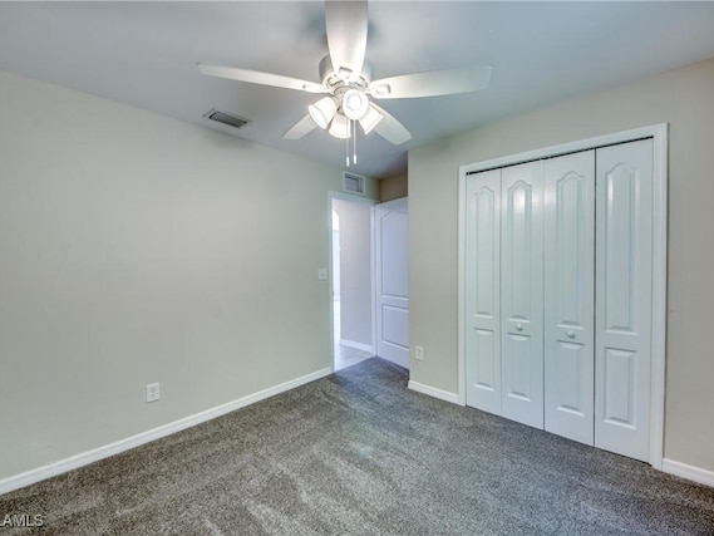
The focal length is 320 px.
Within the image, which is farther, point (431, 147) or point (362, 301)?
point (362, 301)

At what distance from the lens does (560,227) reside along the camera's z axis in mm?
2229

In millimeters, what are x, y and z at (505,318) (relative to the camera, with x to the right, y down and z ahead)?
(1173, 398, 2512)

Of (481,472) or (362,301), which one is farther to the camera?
(362,301)

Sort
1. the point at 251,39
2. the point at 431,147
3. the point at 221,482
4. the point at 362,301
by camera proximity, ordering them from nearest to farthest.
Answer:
the point at 251,39, the point at 221,482, the point at 431,147, the point at 362,301

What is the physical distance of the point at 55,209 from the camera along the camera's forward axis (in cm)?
193

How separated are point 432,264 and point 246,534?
2.28m

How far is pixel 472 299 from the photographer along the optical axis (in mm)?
2676

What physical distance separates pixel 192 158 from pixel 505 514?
306 cm

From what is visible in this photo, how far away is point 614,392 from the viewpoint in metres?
2.05

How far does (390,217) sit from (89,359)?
10.1ft

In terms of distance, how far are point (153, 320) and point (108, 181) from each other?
0.99 metres

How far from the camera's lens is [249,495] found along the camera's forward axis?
1.77m

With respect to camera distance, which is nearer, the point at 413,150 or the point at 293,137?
the point at 293,137

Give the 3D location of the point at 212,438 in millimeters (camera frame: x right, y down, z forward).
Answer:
(-1051, 1245, 2327)

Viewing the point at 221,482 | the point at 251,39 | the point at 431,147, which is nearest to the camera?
the point at 251,39

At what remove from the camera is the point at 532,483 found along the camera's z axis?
1.81 m

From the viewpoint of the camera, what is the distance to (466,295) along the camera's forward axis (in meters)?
2.71

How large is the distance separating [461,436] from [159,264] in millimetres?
2527

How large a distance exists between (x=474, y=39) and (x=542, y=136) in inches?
41.9

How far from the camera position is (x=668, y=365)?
6.09 feet

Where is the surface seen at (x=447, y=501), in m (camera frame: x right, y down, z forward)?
(0.48, 1.25, 1.69)

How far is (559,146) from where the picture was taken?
2.21 m
